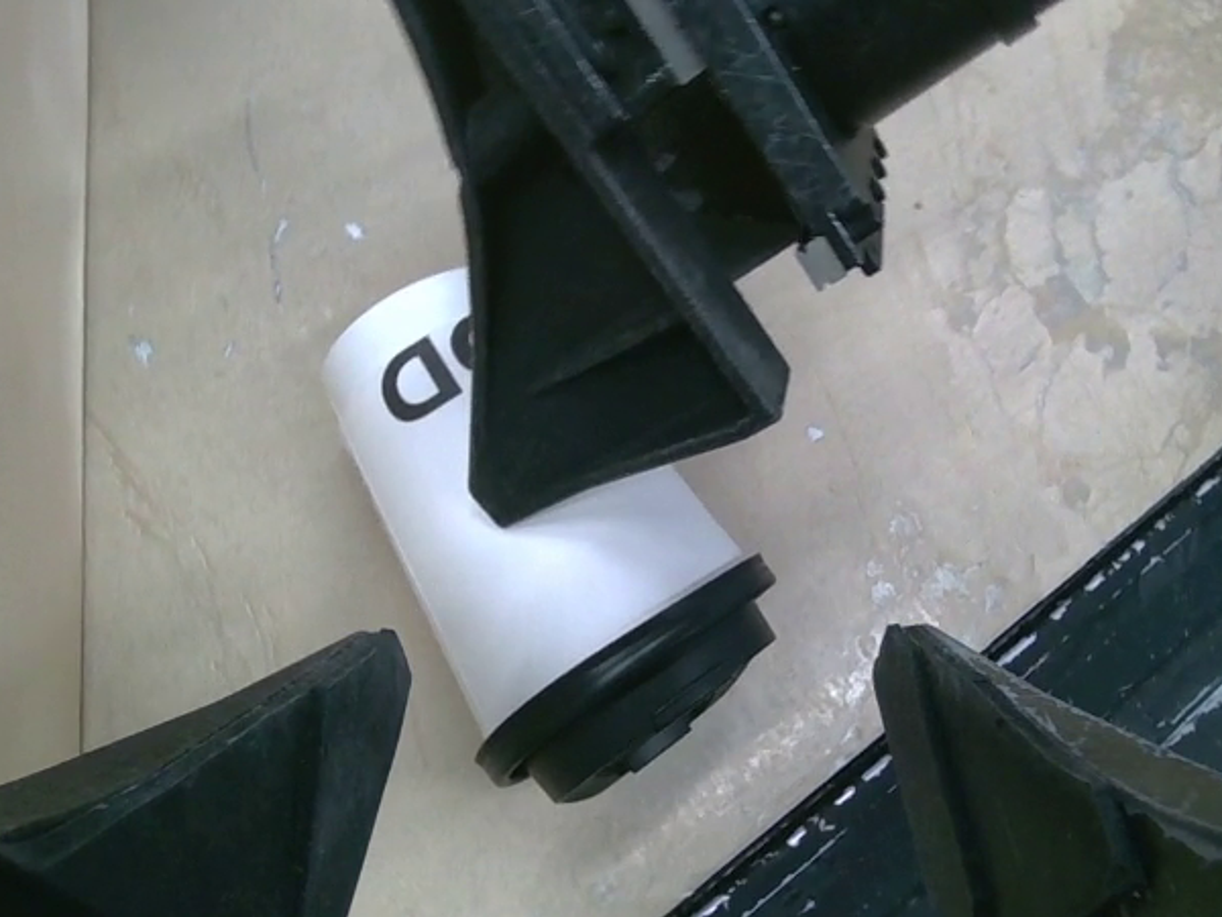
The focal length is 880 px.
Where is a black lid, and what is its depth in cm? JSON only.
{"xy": [603, 722], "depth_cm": 18.6}
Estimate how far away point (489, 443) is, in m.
0.184
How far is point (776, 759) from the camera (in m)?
0.284
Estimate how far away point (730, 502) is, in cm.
29.5
